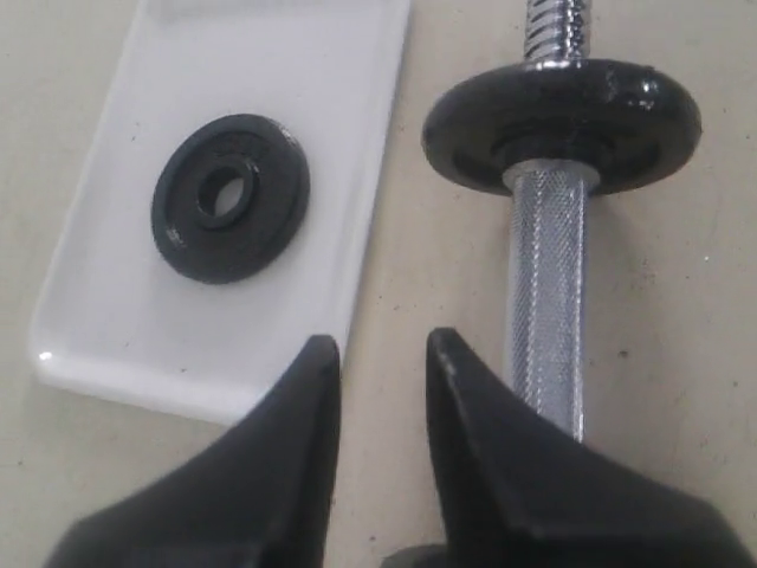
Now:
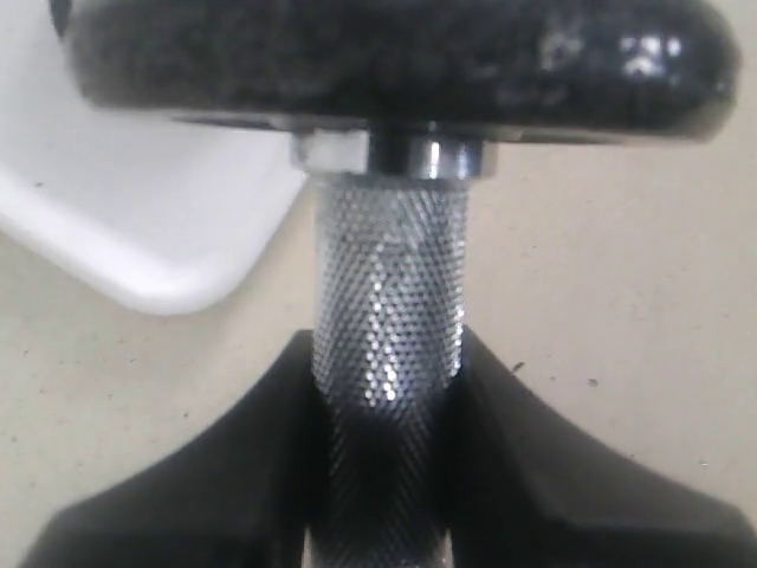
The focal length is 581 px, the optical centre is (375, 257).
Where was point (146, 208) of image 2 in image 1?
[238, 328]
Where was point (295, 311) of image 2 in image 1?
[370, 360]
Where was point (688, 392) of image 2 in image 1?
[693, 302]
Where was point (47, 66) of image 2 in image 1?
[136, 255]
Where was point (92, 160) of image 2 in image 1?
[190, 308]
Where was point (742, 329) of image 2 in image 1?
[716, 237]
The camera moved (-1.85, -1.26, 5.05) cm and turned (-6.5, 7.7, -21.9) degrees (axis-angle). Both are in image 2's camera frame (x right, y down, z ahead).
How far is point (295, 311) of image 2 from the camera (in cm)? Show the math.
Same point in image 1: (370, 360)
Lens distortion: small
Corrected for the turn = (370, 360) rotated by (6.5, -7.7, 21.9) degrees = (268, 271)
Shift in y = 271 − 311 = -40 px
Pixels from centre = 271 − 257 = 14 px
Depth = (focal length × move down − pixels from centre × move ahead) ÷ shift = (581 × (-1.26) − 14 × 5.05) ÷ (-40) = (-732.06 − 70.7) ÷ (-40) = -802.76 ÷ (-40) = 20.1 cm
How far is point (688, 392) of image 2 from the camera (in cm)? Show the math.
Same point in image 1: (693, 302)
Lens distortion: small
Corrected for the turn = (693, 302) rotated by (6.5, -7.7, 21.9) degrees = (572, 330)
Shift in x = 572 − 688 = -116 px
Pixels from centre = 572 − 375 = 197 px
Depth = (focal length × move right − pixels from centre × move ahead) ÷ shift = (581 × (-1.85) − 197 × 5.05) ÷ (-116) = (-1074.85 − 994.85) ÷ (-116) = -2069.7 ÷ (-116) = 17.8 cm
